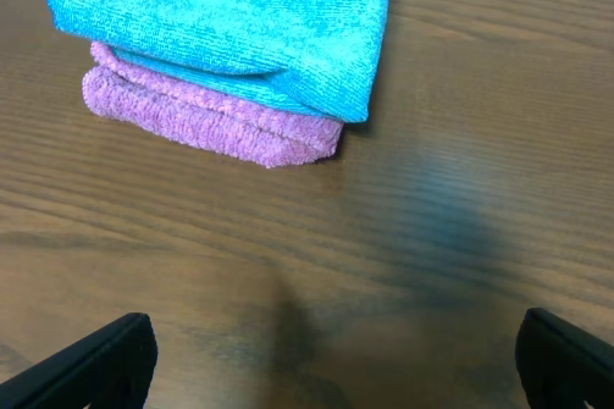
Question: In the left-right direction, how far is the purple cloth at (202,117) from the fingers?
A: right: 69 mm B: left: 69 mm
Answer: B

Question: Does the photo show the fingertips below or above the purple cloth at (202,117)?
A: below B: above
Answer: A

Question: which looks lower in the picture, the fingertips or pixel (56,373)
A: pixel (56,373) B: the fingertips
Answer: A

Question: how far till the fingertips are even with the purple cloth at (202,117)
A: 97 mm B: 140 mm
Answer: B

